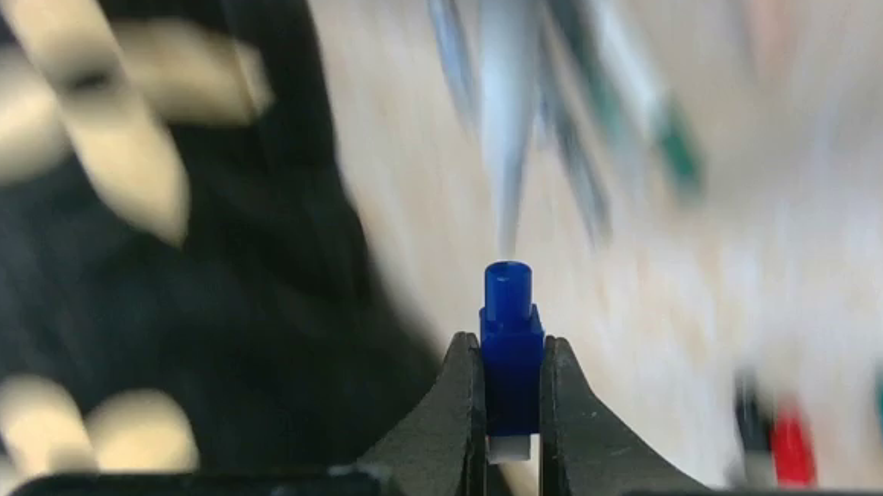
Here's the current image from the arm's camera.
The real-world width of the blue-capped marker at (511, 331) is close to 0.011 m.
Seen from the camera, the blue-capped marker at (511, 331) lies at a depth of 0.124 m.
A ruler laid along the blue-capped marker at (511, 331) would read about 0.039 m.
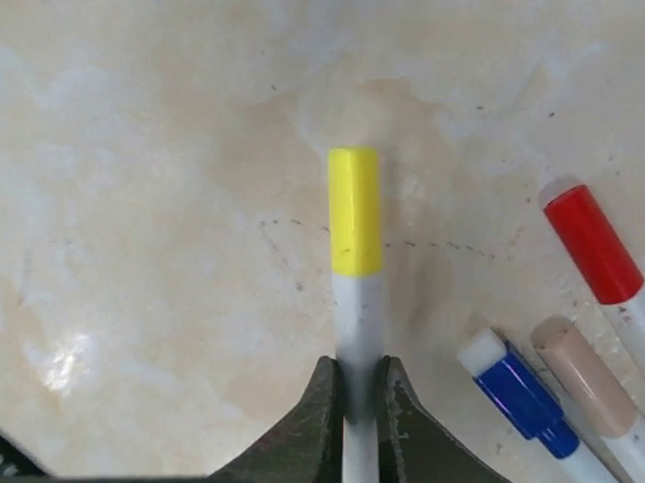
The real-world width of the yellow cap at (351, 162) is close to 0.012 m.
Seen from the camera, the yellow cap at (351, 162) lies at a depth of 0.135 m.
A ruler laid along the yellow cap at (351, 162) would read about 0.031 m.
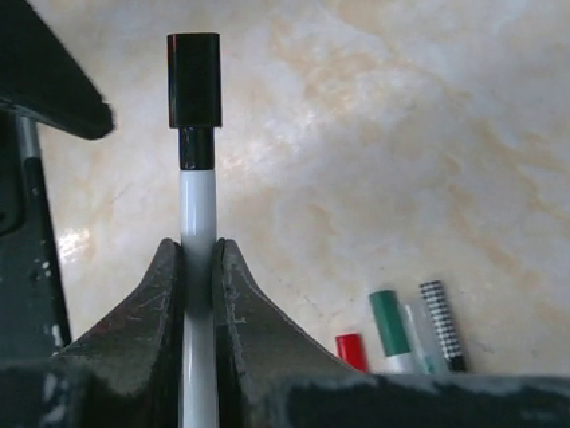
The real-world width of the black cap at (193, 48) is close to 0.012 m.
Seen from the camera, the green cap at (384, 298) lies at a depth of 0.280 m.
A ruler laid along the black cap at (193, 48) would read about 0.022 m.
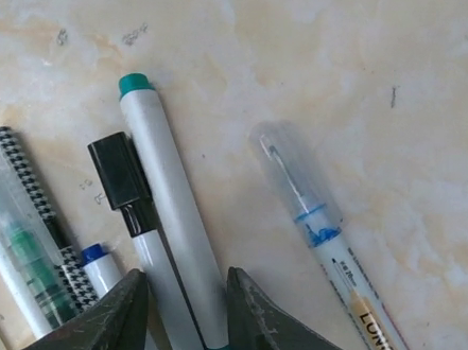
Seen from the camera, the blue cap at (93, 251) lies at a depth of 0.151 m.
